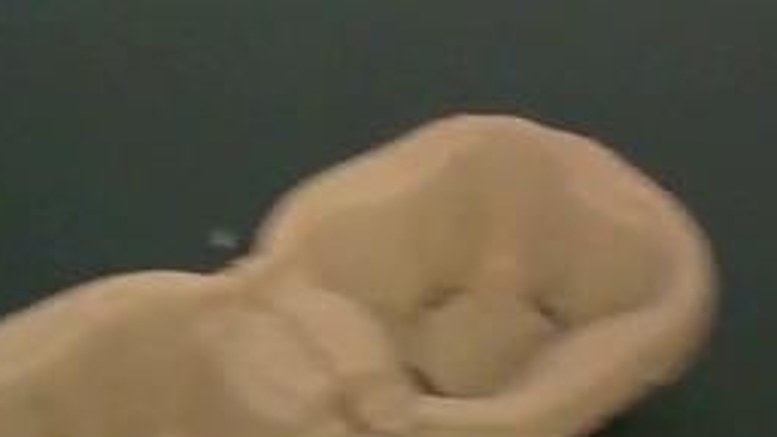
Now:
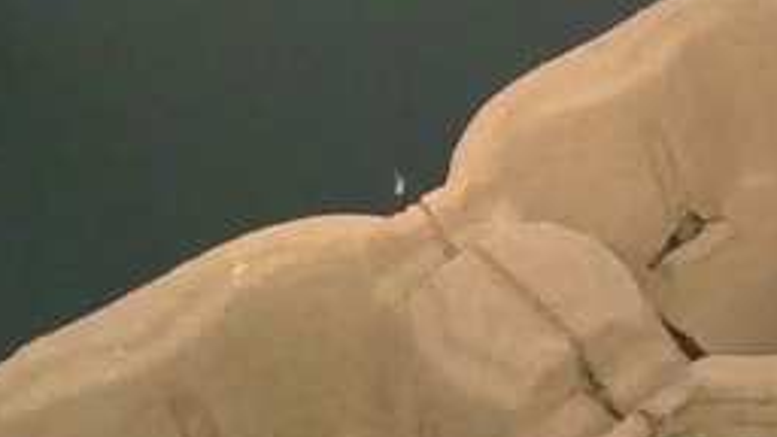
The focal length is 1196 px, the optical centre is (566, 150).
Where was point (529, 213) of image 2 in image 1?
[317, 282]
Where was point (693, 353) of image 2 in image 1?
[426, 391]
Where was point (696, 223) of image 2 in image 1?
[446, 292]
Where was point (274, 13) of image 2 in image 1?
[126, 71]
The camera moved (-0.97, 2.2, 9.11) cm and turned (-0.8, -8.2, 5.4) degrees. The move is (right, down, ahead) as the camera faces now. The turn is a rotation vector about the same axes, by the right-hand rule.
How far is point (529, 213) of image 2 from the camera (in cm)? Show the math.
In image 1: (317, 282)
Lens distortion: small
Corrected for the turn = (317, 282) rotated by (0.8, 8.2, -5.4) degrees = (504, 277)
Shift in y = 277 - 213 = 64 px
Pixels from centre = 277 - 150 = 127 px
Depth = (focal length * move down - pixels from centre * move ahead) / shift = (1196 * 2.2 - 127 * 9.11) / 64 = (2631.2 - 1156.97) / 64 = 1474.23 / 64 = 23.0 cm
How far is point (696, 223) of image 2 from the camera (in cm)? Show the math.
In image 1: (446, 292)
Lens distortion: small
Corrected for the turn = (446, 292) rotated by (0.8, 8.2, -5.4) degrees = (630, 277)
Shift in x = 630 - 696 = -66 px
Pixels from centre = 630 - 566 = 64 px
Depth = (focal length * move right - pixels from centre * move ahead) / shift = (1196 * (-0.97) - 64 * 9.11) / (-66) = (-1160.12 - 583.04) / (-66) = -1743.16 / (-66) = 26.4 cm
